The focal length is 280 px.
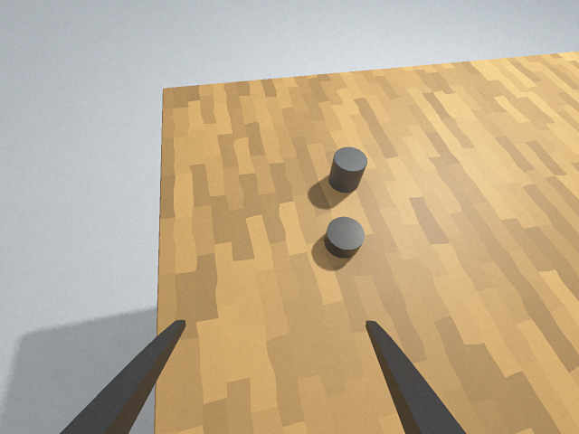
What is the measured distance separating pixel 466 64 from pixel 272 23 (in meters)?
2.075

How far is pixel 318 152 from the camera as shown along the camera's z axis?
1.492 feet

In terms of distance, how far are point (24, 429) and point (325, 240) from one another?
1116 mm

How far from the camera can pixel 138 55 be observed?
1.903 meters

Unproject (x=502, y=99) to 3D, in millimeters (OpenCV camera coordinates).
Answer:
(417, -229, 552)

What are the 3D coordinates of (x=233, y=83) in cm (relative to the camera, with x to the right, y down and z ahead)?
(-10.7, -25.7, 54.4)

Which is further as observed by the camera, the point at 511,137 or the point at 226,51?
the point at 226,51

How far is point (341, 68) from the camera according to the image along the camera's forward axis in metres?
1.923

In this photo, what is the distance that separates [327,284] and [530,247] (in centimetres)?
28.1

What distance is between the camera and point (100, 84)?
1.717 metres

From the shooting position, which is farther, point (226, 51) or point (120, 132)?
point (226, 51)

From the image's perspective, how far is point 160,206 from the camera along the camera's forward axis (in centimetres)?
38.7

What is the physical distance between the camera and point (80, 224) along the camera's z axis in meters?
1.197

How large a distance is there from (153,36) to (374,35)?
1.658 meters

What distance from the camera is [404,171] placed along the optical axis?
17.33 inches

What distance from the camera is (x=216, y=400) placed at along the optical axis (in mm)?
271

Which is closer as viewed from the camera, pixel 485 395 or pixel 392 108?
pixel 485 395
